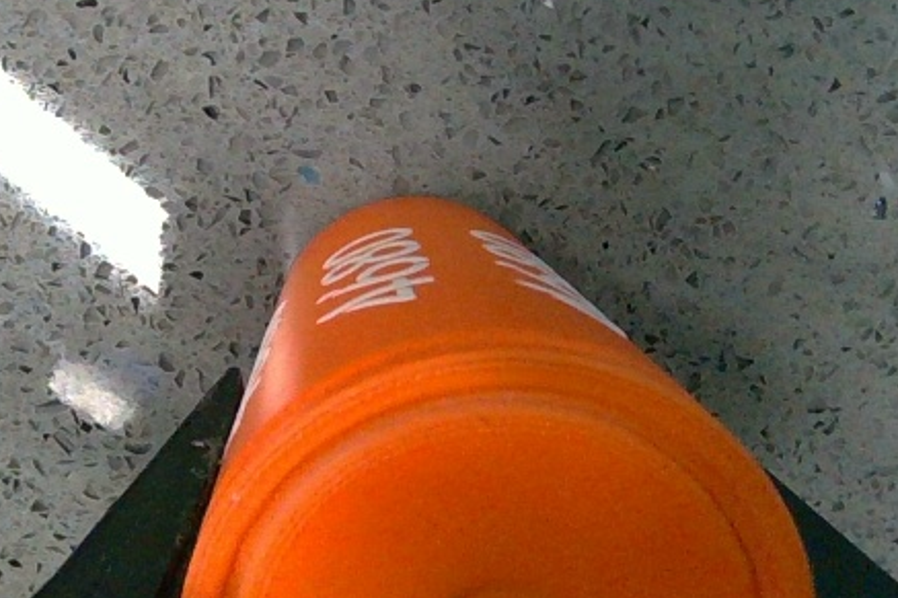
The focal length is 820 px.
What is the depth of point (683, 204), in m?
0.134
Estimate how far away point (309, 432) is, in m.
0.061
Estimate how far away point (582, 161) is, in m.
0.132
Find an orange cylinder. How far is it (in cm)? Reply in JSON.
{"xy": [473, 498], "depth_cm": 5.9}
